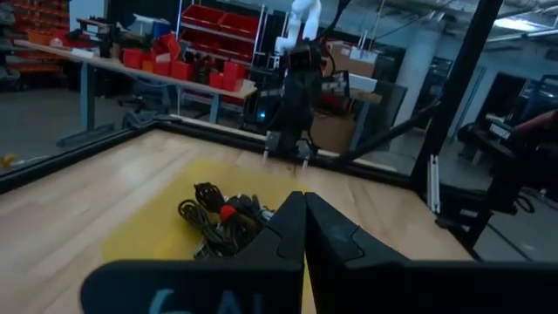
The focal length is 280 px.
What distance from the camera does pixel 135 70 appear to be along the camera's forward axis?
2186mm

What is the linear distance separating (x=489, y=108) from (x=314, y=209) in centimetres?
621.9

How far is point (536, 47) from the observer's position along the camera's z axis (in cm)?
462.9

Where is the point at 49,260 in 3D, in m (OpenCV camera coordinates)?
(-0.245, 0.106, 0.295)

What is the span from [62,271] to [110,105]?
422.5cm

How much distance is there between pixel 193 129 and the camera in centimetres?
78.6

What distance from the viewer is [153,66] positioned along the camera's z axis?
2.177 m

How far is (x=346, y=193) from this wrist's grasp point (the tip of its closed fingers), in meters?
0.562

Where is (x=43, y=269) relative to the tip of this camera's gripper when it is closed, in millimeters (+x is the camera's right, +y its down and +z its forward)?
(-252, 93, 174)

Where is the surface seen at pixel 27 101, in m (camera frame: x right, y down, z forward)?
(-2.989, -0.686, 3.296)

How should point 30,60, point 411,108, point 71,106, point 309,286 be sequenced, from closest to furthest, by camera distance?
1. point 309,286
2. point 71,106
3. point 30,60
4. point 411,108

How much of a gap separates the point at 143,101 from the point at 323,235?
3.874 m

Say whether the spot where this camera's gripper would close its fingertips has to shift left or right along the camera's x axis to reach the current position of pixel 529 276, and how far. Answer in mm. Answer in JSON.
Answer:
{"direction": "right", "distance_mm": 21}

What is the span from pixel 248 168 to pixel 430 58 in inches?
215.08

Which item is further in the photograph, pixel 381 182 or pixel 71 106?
pixel 71 106

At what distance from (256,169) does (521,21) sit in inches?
232.47

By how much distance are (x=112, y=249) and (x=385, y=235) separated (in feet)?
1.395

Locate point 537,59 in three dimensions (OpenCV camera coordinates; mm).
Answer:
(4260, -1660, 4643)

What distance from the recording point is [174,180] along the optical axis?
1.707 ft

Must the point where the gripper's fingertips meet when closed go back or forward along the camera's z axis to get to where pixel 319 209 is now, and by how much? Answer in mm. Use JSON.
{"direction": "back", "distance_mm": 22}

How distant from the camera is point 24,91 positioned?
11.889ft

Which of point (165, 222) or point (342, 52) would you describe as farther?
point (342, 52)

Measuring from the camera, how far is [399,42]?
4.970 m

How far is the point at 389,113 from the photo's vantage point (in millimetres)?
3033

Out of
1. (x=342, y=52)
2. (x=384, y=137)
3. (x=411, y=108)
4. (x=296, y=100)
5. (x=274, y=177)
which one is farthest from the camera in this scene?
(x=411, y=108)

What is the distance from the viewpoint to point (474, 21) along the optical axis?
64.5cm
